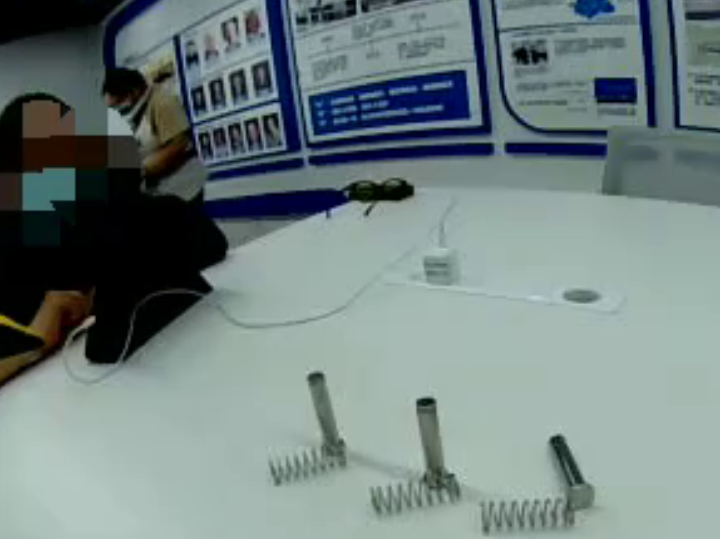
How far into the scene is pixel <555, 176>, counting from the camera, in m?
around 2.269 meters

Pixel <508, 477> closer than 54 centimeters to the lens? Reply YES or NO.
YES

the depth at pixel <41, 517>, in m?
around 0.324 meters

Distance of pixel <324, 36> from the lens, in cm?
around 279.8 centimeters

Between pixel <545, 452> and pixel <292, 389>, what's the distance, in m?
around 0.227 meters

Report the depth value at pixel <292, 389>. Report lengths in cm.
around 44.6 centimeters

